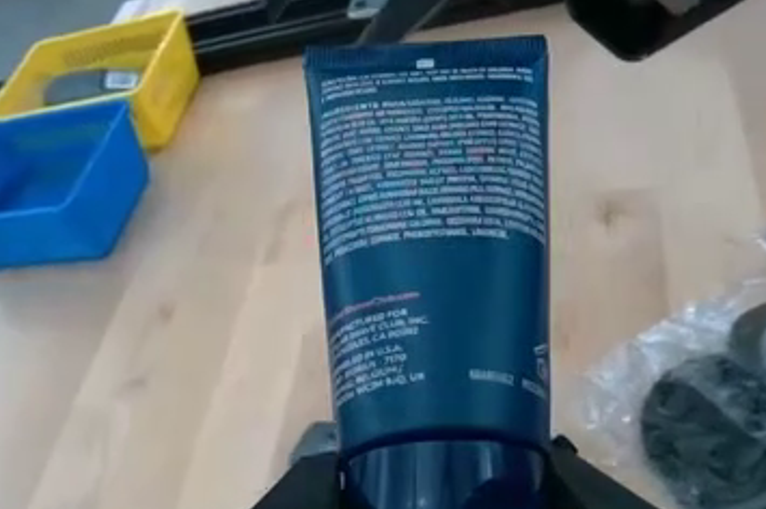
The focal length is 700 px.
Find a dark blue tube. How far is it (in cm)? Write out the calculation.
Position in the image: (426, 108)
Edges: (326, 328), (546, 316)
Size in pixels = sqrt((546 - 326)^2 + (328 - 316)^2) = 220 px
Real size ≈ 3.0 cm
Depth = focal length * real size / size in pixels = 700 * 3.0 / 220 = 9.5 cm
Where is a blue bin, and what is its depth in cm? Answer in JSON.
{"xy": [33, 193], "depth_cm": 55.9}
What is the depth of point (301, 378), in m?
0.368
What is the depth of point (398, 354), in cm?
9.0
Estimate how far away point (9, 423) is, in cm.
41.4
